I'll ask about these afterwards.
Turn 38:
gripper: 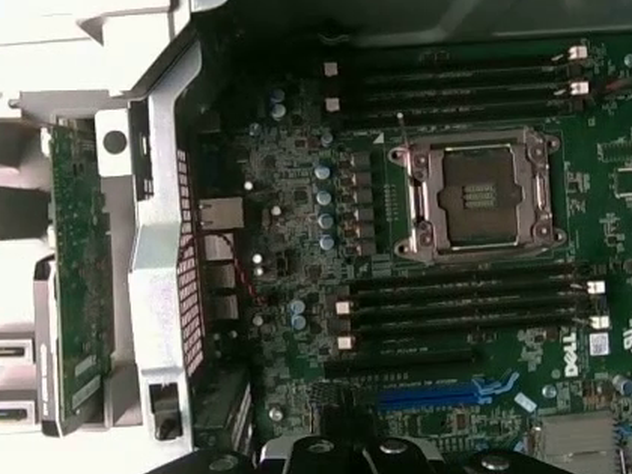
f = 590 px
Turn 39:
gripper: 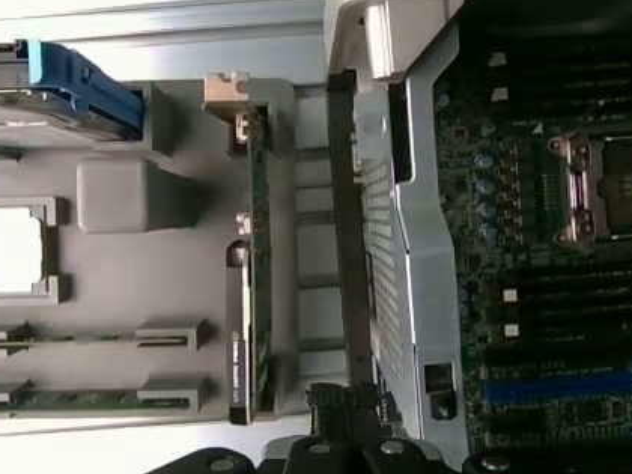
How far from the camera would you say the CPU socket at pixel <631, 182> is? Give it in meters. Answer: 0.352 meters
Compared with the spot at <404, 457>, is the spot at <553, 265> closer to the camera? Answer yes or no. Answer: no
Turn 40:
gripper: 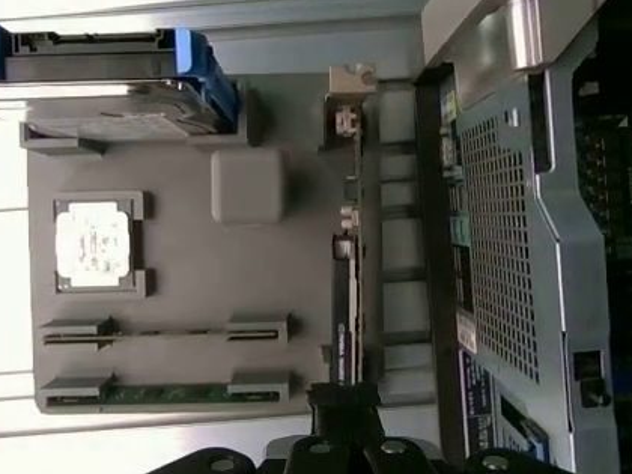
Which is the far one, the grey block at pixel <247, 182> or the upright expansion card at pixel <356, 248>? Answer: the upright expansion card
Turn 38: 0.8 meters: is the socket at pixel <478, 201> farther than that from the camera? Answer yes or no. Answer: no
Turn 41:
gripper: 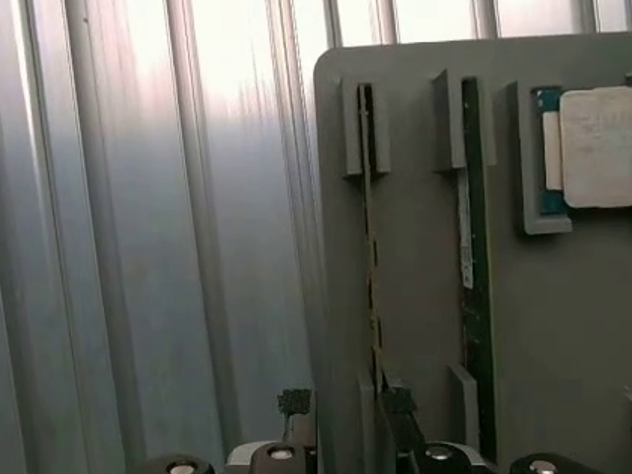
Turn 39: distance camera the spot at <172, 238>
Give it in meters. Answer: 0.363 meters
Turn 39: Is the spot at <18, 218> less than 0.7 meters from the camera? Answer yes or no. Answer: yes
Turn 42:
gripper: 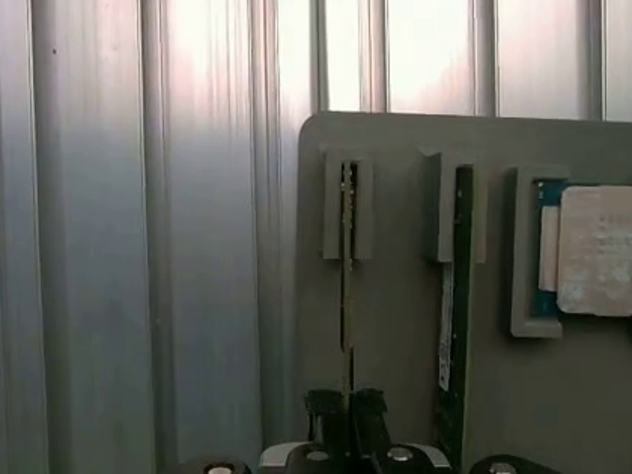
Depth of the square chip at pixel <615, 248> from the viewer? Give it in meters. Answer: 0.195 meters
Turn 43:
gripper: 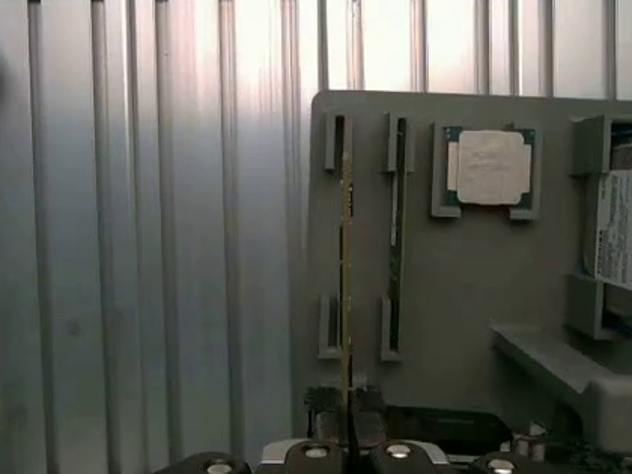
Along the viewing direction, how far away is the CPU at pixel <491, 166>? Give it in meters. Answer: 0.346 meters
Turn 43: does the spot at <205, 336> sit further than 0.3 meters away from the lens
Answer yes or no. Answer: yes
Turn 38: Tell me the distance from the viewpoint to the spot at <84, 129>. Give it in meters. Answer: 0.317 meters
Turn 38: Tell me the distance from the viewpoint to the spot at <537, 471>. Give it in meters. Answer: 0.098 meters
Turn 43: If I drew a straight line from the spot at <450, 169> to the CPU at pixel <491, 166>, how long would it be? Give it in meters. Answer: 0.024 meters
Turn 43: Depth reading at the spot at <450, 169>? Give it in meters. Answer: 0.347 meters
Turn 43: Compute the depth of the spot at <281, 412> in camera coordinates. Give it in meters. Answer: 0.376 meters
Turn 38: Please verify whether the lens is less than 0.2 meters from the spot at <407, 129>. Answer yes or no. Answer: no
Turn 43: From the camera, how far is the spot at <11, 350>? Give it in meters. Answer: 0.374 meters
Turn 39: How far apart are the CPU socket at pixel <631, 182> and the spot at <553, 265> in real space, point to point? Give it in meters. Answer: 0.068 meters
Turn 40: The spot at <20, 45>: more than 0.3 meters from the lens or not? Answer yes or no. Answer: no
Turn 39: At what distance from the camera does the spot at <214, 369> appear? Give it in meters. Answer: 0.364 meters
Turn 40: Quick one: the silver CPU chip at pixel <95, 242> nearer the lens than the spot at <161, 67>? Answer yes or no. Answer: no
